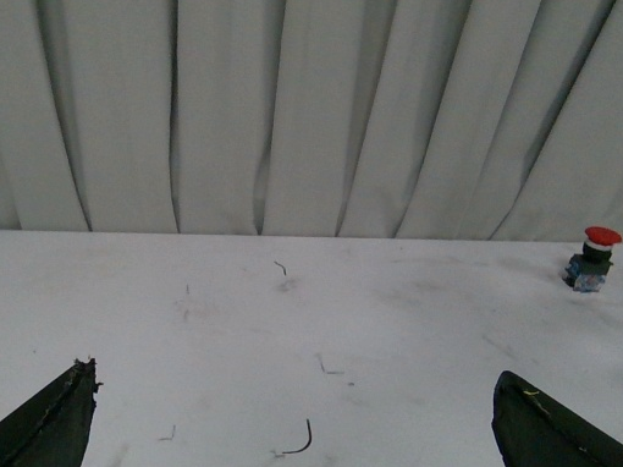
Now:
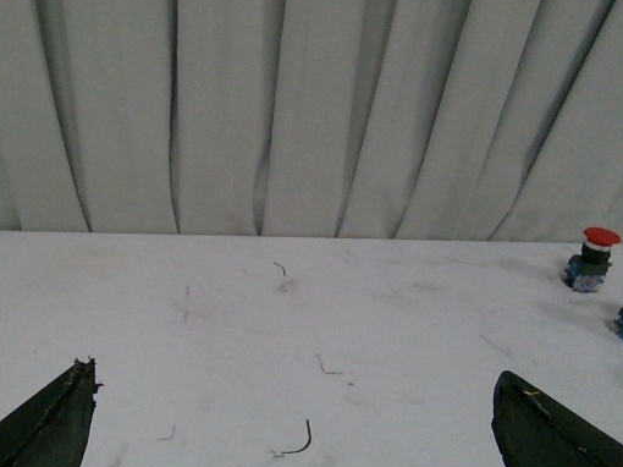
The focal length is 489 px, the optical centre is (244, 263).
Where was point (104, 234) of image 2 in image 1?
[104, 233]
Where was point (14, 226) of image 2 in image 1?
[14, 225]
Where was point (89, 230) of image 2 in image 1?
[89, 229]
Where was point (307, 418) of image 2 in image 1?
[307, 418]
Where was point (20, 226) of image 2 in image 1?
[20, 225]
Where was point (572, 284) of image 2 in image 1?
[573, 283]
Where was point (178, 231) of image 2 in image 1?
[179, 230]
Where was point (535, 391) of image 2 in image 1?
on the gripper
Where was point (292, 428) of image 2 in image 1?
[293, 428]
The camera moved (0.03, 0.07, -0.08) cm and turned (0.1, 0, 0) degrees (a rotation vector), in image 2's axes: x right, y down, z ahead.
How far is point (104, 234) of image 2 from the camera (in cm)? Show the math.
In image 1: (104, 233)
Lens distortion: small
With the camera's turn undone = (104, 233) rotated by (-0.1, 0, 0) degrees = (104, 234)
Parallax in x = 104 - 104 = 0 px, too small to triangulate
Estimated depth ~ 69.6 cm
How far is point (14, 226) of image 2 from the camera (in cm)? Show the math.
In image 1: (14, 225)
Lens distortion: small
With the camera's turn undone = (14, 225) rotated by (-0.1, 0, 0) degrees = (14, 226)
Parallax in x = 14 - 14 = 0 px, too small to triangulate
Estimated depth ~ 69.4 cm
